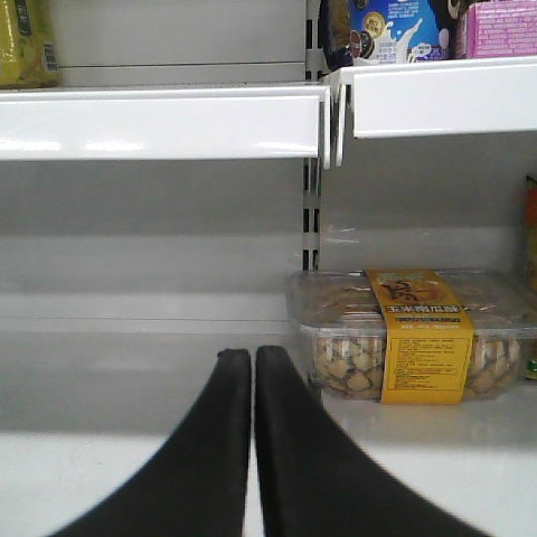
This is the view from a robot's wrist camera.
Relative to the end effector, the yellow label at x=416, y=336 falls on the right.
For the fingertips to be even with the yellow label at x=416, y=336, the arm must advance 316mm.
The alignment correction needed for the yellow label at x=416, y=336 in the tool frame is 149mm right and 169mm down.
